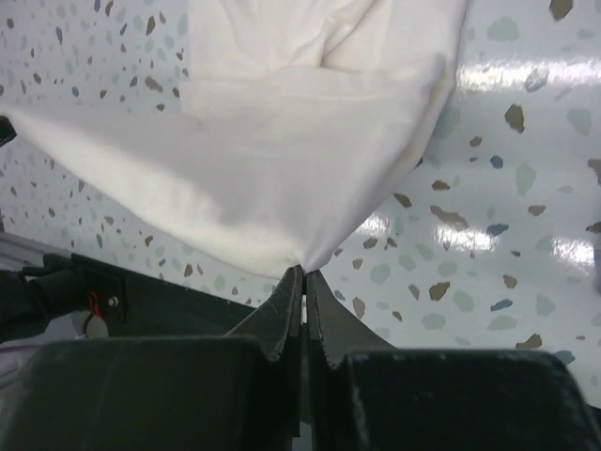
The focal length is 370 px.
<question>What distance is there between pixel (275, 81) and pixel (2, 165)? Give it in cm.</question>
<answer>Roughly 57.9 centimeters.</answer>
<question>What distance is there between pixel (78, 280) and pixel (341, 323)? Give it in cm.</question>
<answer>Roughly 55.7 centimeters.</answer>
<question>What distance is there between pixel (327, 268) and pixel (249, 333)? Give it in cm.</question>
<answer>Roughly 26.9 centimeters.</answer>
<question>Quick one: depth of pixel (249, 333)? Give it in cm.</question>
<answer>Roughly 8.0 centimeters.</answer>
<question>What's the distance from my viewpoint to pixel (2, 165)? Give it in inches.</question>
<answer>Roughly 24.7 inches.</answer>
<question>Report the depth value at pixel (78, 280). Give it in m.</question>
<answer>Roughly 0.527 meters.</answer>
